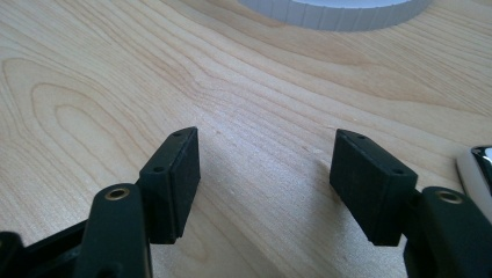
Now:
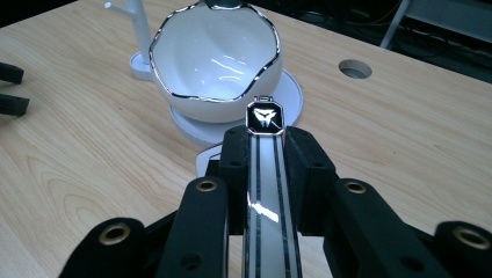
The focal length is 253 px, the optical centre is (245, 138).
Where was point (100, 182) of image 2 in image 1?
[98, 66]
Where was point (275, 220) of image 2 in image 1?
moved
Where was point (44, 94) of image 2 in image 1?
out of view
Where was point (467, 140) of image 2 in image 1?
out of view
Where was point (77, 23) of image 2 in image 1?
out of view
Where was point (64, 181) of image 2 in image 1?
[33, 62]
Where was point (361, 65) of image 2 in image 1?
out of view
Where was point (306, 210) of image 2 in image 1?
on the gripper
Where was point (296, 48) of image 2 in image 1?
out of view
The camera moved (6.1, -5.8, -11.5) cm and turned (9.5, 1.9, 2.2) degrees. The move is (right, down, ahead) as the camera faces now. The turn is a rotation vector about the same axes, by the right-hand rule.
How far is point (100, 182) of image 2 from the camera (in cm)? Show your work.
In image 1: (98, 66)
Lens distortion: small
With the camera's turn undone = (98, 66) rotated by (-9.5, -1.9, -2.2) degrees = (89, 114)
Shift in y = 114 - 182 = -68 px
Pixels from centre = 114 - 138 = -24 px
Depth = (focal length · move down - pixels from centre · move ahead) / shift = (253 · (-5.8) - (-24) · (-11.5)) / (-68) = (-1467.4 - 276) / (-68) = -1743.4 / (-68) = 25.6 cm
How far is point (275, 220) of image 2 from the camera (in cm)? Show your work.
In image 1: it moved, so can't triangulate
Depth by eye ≈ 8.1 cm
